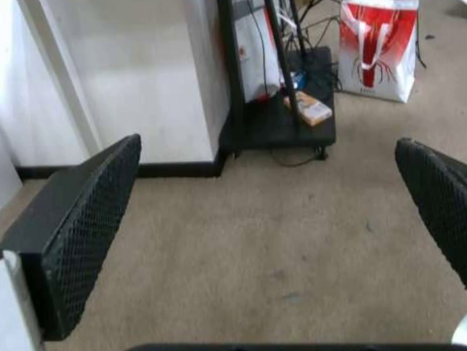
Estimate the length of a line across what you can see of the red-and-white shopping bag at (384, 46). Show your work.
True size ≈ 28.1 cm
Opposite edges: (340, 45), (415, 48)
Size in pixels = √((415 - 340)² + (48 - 45)²) = 75 px
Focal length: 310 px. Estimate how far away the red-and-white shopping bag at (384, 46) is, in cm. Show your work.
Depth = focal length · true size / size in pixels = 310 · 28.1 / 75 = 116.1 cm
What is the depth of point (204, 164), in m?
1.090
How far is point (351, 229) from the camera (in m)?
0.837
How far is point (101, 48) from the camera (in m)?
0.988
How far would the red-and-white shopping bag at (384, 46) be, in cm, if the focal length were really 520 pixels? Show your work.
Depth = focal length · true size / size in pixels = 520 · 28.1 / 75 = 194.8 cm
